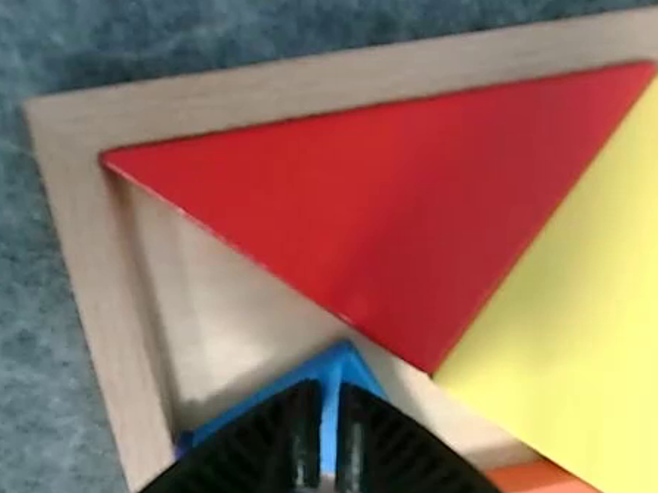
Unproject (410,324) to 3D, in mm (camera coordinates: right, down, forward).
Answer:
(15, 14, 119)

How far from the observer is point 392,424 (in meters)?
0.110

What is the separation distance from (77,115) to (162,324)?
3.9 centimetres

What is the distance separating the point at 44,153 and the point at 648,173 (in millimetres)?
104

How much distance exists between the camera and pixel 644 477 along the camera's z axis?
0.424 ft

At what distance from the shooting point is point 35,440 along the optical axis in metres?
0.129

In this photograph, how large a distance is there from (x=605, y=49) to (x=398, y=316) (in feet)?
0.191

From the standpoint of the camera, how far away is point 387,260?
4.60 inches

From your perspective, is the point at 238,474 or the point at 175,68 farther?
the point at 175,68

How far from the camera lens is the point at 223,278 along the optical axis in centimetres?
12.4

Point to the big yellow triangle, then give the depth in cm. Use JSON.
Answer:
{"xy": [595, 366], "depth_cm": 12.4}

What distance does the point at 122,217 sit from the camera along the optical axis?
0.116 metres

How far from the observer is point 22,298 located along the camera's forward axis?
124 mm

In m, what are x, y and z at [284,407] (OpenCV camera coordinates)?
(-0.008, 0.027, 0.112)

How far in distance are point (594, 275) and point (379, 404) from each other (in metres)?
0.046

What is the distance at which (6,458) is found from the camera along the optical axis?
12.9 centimetres

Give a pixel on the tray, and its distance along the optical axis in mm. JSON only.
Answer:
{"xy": [110, 291], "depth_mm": 116}

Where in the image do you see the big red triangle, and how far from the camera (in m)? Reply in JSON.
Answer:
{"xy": [388, 204], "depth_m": 0.115}
